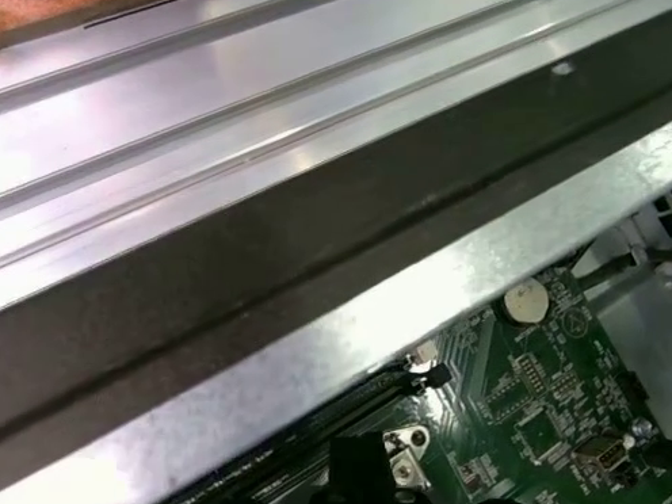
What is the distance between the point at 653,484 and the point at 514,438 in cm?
6.7

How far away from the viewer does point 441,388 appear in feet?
0.673

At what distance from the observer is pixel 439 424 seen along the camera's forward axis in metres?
0.202

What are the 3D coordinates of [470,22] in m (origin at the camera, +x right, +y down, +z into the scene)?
(0.066, -0.113, 0.263)

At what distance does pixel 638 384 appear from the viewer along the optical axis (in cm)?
22.3

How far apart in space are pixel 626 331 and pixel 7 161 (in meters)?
0.271

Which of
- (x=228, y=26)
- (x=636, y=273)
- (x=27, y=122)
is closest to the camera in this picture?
(x=27, y=122)

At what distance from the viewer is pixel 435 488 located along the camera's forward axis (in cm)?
19.6

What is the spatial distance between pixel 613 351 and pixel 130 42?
24.1cm

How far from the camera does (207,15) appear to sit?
231 mm

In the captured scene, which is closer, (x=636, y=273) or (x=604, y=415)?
(x=604, y=415)

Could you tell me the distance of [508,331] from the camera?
8.56 inches

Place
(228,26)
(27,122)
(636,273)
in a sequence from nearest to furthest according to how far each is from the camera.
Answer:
1. (27,122)
2. (228,26)
3. (636,273)

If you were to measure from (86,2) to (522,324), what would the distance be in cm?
21.7

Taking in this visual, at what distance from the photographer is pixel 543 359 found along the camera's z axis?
0.718ft

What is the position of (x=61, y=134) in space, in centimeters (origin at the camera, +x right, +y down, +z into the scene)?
(-10.6, -4.5, 20.4)

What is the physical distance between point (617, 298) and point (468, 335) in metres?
0.089

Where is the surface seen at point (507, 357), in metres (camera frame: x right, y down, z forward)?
(0.068, 0.042, 0.215)

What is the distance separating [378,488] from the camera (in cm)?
11.7

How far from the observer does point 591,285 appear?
0.821ft

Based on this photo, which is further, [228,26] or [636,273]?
[636,273]

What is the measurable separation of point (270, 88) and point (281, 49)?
0.069 feet
